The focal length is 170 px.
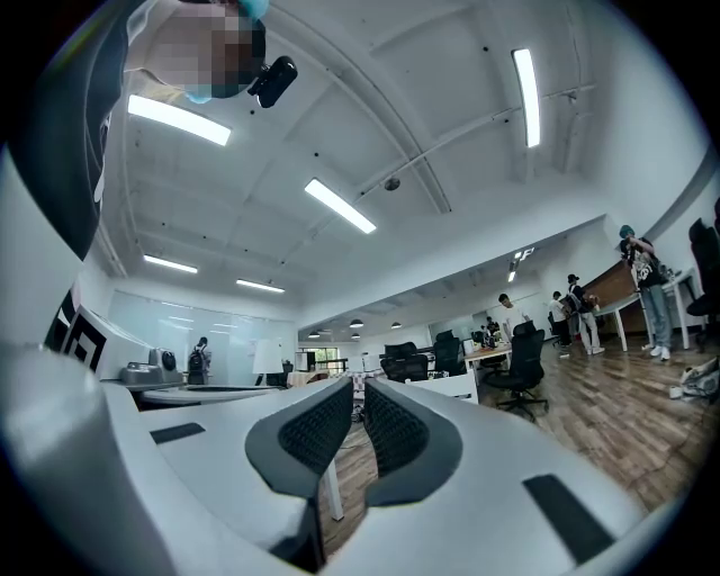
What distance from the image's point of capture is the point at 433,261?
9.842 ft

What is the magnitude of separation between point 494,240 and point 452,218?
0.90m

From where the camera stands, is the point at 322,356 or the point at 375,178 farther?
the point at 322,356

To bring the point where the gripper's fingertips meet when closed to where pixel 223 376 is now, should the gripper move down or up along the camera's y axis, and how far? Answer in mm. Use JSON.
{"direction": "down", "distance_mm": 2020}

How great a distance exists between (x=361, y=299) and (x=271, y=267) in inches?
101.99

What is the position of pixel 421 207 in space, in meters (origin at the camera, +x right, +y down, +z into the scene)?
(1.202, -1.689, 3.047)

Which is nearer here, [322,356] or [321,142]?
[321,142]

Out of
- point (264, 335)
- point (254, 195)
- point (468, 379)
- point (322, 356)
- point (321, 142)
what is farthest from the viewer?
point (322, 356)

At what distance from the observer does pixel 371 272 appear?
3.93 meters

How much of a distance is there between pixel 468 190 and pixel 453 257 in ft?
4.34

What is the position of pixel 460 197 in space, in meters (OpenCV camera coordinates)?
(1.910, -1.820, 2.706)

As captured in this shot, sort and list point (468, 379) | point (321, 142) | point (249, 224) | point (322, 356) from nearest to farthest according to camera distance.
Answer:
point (468, 379) < point (321, 142) < point (249, 224) < point (322, 356)

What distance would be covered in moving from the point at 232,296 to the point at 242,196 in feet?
9.71

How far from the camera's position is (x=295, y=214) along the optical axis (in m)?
3.00

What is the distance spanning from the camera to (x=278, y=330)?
15.977 ft

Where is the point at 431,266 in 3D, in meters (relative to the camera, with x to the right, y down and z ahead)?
(1.326, -0.493, 3.014)

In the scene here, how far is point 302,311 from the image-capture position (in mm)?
5591

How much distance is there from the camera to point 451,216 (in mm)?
2888

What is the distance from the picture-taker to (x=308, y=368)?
343.0 centimetres

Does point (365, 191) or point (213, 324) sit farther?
point (213, 324)

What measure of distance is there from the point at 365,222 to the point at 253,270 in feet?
12.55

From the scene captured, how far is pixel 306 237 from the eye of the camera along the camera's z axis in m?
3.70

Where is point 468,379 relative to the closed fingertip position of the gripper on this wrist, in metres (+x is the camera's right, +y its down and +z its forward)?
(0.538, 0.379, 0.589)

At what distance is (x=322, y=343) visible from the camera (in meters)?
5.43

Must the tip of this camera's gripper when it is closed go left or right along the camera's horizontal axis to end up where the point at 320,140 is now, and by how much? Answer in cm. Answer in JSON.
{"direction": "left", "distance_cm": 54.7}

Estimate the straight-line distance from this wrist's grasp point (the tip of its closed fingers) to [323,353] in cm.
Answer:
572.3

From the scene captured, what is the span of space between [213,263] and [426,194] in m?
5.41
